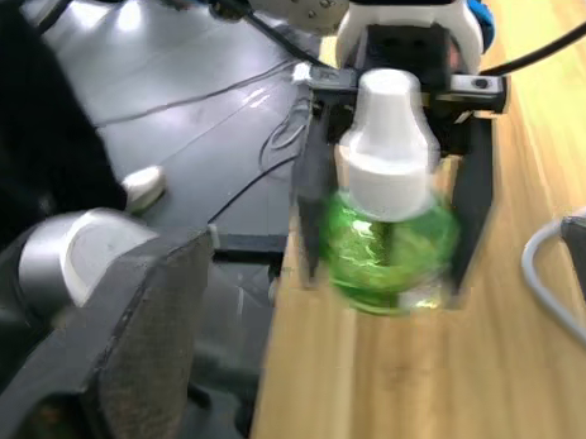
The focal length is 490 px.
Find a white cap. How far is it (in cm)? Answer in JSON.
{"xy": [390, 148], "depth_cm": 12.7}
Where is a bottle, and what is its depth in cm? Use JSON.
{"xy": [390, 230], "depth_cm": 14.4}
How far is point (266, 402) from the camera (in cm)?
28.7
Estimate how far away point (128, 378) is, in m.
0.065
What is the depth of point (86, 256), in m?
0.375
